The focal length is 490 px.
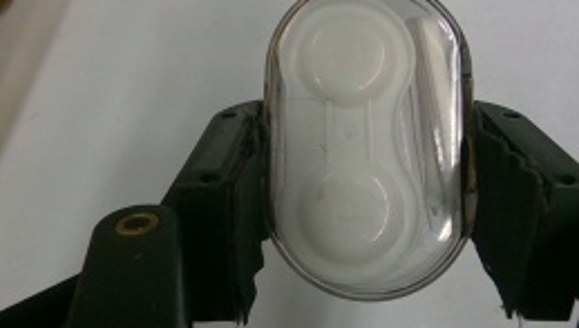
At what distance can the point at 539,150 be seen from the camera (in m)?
0.076

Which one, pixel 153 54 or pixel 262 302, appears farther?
pixel 153 54

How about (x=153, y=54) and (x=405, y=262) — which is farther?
(x=153, y=54)

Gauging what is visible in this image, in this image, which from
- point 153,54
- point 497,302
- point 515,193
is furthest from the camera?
point 153,54

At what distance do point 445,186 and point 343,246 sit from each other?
2.1 centimetres

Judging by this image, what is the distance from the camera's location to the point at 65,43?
0.217m

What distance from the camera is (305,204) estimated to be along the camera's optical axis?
80mm

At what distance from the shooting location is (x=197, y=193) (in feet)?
0.237

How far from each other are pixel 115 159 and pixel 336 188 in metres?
0.149

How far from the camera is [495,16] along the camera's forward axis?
0.633 feet

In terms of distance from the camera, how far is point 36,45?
219mm

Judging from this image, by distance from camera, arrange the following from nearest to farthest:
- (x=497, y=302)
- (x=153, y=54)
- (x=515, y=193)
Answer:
1. (x=515, y=193)
2. (x=497, y=302)
3. (x=153, y=54)

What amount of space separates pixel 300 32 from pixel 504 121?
0.041 meters

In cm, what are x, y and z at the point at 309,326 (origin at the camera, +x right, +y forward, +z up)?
(0.8, 18.4, -6.0)

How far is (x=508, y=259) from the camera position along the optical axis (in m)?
0.076

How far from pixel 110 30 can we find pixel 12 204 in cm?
8.3

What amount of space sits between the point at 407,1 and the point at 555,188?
0.040 m

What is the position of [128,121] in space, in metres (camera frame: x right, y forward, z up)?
(-0.067, 0.207, 0.018)

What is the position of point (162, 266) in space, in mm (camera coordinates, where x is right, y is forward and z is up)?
(-16, 63, -13)

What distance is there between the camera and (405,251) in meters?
0.080

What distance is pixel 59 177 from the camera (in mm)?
207

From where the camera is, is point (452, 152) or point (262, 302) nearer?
point (452, 152)
